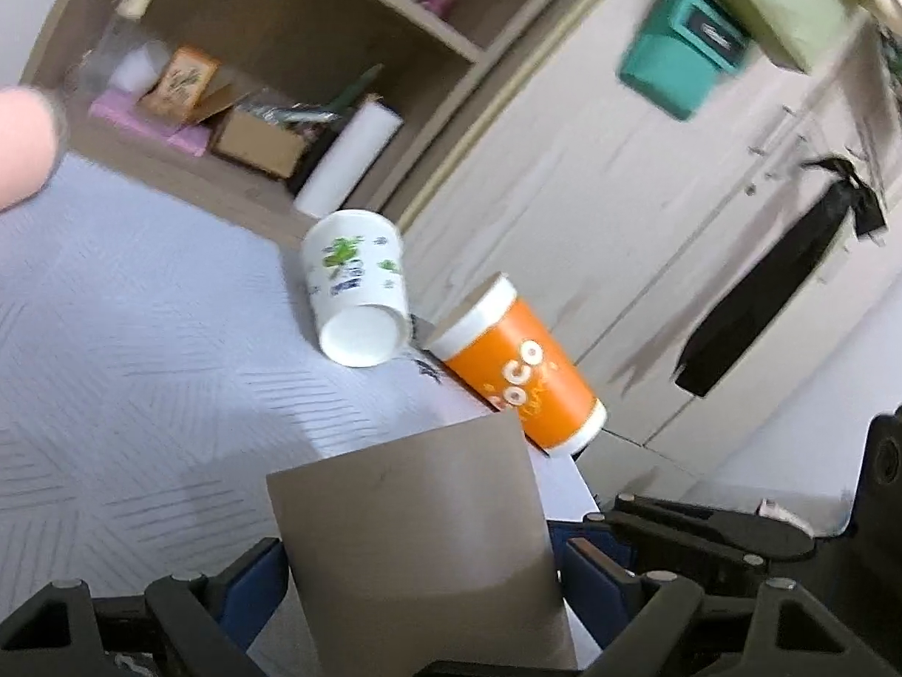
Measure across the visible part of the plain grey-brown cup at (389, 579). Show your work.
Real size ~ 6.5 cm
Endpoints: (300, 603), (549, 536)
Apparent size = sqrt((549 - 300)**2 + (603 - 536)**2) = 258 px
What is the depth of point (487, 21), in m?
0.57
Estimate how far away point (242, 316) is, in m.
0.30
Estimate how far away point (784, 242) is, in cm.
68.6
